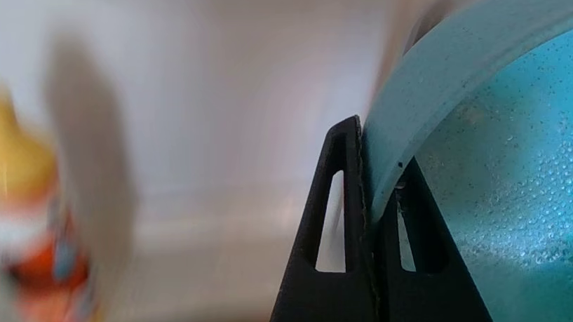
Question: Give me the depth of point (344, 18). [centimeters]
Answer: approx. 44.9 centimeters

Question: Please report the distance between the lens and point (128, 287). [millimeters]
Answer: approx. 475 millimeters

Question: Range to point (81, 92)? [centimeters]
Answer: approx. 41.7 centimeters

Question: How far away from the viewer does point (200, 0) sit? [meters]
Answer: approx. 0.399 meters

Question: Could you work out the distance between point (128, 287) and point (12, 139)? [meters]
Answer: approx. 0.230 meters

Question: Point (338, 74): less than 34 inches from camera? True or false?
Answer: true

